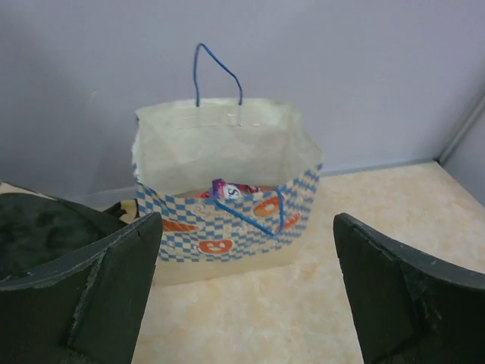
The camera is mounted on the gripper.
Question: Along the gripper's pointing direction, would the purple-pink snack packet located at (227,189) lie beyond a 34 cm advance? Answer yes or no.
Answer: No

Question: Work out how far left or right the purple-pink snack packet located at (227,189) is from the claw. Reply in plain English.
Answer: Probably 3.8 cm to the left.

